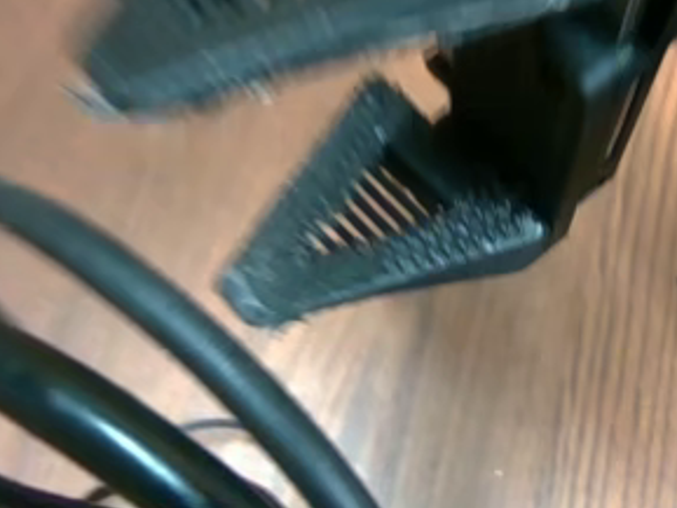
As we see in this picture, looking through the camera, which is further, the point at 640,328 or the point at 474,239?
the point at 640,328

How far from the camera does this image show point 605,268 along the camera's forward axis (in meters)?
0.443

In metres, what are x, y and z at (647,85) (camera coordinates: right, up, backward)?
(0.067, 0.037, -0.159)

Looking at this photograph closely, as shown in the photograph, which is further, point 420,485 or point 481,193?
point 420,485

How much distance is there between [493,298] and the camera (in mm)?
440

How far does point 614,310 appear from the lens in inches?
16.99

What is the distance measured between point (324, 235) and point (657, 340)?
12.03 inches

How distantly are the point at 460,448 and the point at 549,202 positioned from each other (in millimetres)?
255

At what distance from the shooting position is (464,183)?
193 millimetres

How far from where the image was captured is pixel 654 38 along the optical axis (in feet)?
0.489

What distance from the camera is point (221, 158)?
1.616 ft

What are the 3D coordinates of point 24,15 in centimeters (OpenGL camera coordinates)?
(-19.8, 15.3, -54.7)

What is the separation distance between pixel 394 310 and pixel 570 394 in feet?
0.368

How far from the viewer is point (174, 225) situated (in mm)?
476

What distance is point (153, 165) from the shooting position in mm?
494

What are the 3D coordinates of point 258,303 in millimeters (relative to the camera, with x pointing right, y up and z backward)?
(-17, -12, -179)

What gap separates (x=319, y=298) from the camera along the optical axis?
17.9 centimetres

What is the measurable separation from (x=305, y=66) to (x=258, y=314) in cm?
7.9

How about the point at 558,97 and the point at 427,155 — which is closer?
the point at 558,97

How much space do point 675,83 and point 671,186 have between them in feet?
0.262

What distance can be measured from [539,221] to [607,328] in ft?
0.879

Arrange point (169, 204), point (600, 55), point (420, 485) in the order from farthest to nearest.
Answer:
point (169, 204) > point (420, 485) > point (600, 55)

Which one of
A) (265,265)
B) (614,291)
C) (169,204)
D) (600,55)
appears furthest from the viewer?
(169,204)
